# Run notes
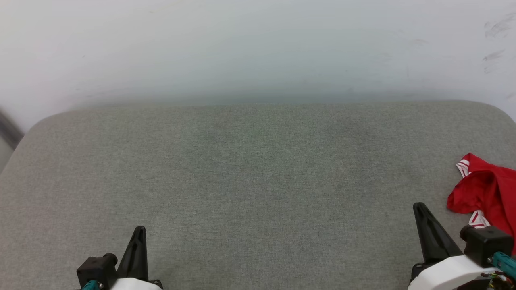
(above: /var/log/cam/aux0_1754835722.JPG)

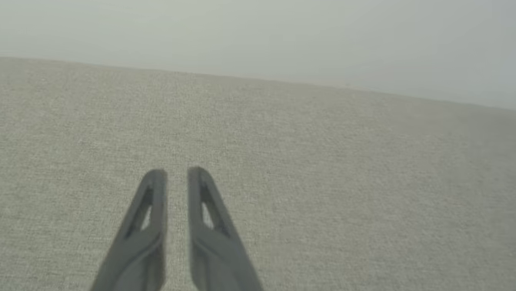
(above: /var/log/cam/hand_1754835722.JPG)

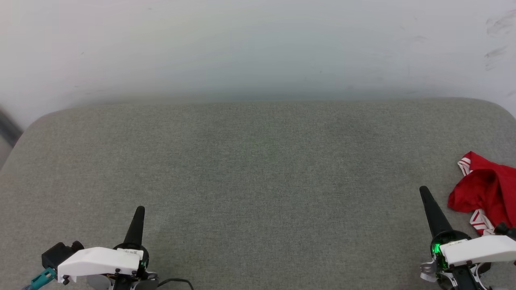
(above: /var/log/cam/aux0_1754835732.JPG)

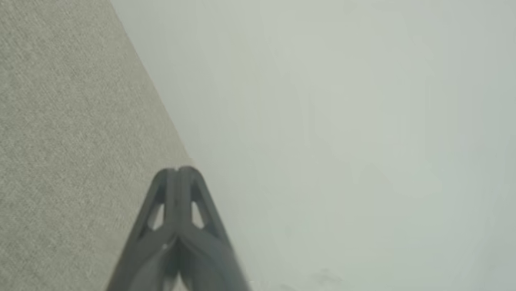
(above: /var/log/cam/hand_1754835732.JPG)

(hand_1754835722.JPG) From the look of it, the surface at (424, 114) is 45.3 centimetres from the camera.
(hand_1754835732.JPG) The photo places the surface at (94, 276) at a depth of 21.8 centimetres.
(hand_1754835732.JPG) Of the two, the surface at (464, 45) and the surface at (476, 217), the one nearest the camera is the surface at (464, 45).
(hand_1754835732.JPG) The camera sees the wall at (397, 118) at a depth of 69.9 centimetres.
